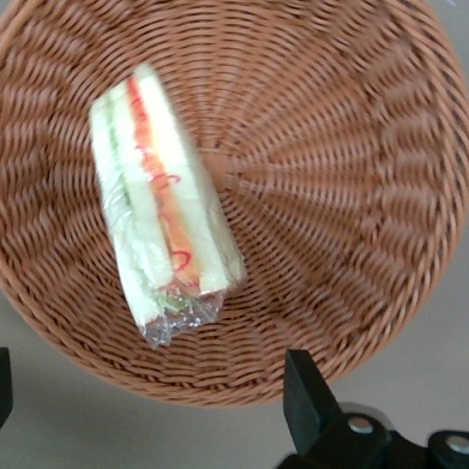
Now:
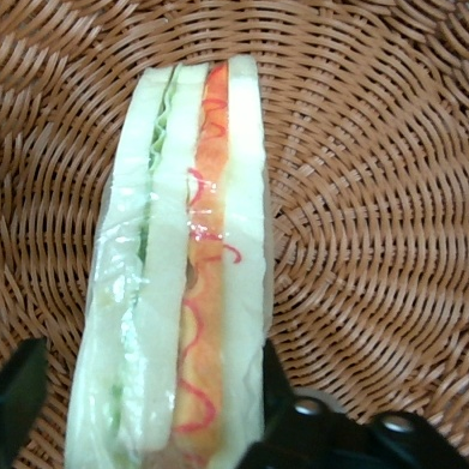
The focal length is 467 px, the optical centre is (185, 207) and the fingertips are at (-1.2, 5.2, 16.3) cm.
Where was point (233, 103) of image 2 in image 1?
[145, 96]
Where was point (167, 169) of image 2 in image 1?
[124, 153]
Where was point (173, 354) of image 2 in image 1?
[162, 241]
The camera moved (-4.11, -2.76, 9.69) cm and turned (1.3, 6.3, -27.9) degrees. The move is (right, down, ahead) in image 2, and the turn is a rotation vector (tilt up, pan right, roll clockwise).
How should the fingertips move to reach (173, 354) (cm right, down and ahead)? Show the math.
In image 1: (162, 241)
Lens distortion: small
With the camera's turn undone = (162, 241) rotated by (-1.3, -6.3, 27.9) degrees = (96, 224)
Parallax in y = 224 - 354 = -130 px
Pixels from centre = 224 - 207 = 17 px
Depth = (focal length · move down - pixels from centre · move ahead) / parallax = (467 · (-2.76) - 17 · 9.69) / (-130) = (-1288.92 - 164.73) / (-130) = -1453.65 / (-130) = 11.2 cm
Right of the camera = (x - centre x) · depth / focal length = (173 - 185) · 11.2 / 467 = -0.3 cm
Down from the camera = (y - centre y) · depth / focal length = (354 - 207) · 11.2 / 467 = 3.5 cm
From the fingertips = (right, down, depth) - fingertips = (-0.3, 3.5, 11.2) - (-1.2, 5.2, 16.3) = (0.9, -1.7, -5.1) cm
Between the fingers? no
